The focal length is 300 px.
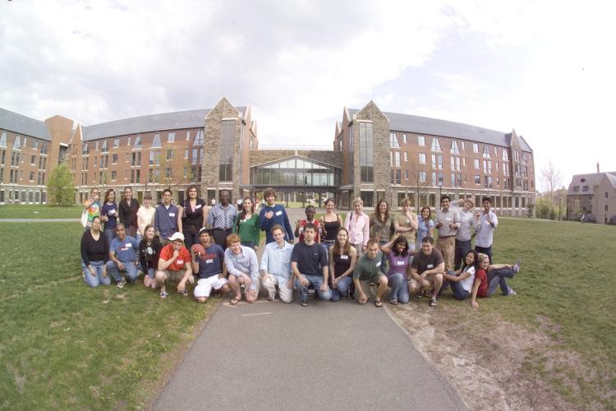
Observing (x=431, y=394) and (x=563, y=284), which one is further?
(x=563, y=284)

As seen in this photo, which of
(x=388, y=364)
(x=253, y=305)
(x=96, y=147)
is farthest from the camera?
(x=96, y=147)

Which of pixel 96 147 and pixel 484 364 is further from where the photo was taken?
pixel 96 147

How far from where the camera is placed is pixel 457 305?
20.3ft

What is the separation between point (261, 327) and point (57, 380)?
2.65 metres

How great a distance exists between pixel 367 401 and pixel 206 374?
197 centimetres

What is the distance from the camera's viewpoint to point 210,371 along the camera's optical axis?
3.83 meters

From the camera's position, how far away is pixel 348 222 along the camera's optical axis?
7.41 meters

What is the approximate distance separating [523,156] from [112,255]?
78.5 metres

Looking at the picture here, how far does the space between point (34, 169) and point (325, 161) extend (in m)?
57.6

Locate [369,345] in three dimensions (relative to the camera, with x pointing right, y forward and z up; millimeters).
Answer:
(925, 4555, -2117)

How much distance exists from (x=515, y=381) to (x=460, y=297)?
9.07ft

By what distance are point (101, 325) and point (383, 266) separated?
5.47m

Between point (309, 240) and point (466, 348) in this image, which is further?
point (309, 240)

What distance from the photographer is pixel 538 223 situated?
80.3 feet

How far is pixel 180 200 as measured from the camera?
5062 centimetres

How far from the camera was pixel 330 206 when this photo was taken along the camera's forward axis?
7.17m

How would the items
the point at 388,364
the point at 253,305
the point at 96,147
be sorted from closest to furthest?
the point at 388,364 → the point at 253,305 → the point at 96,147

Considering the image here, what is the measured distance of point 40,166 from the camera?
6103cm

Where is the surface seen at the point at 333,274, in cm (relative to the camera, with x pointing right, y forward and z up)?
(54, 644, -148)

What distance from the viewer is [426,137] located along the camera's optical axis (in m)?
54.2

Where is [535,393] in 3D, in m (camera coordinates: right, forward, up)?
(2.68, 3.54, -2.21)

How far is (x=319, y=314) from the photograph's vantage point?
18.8 feet
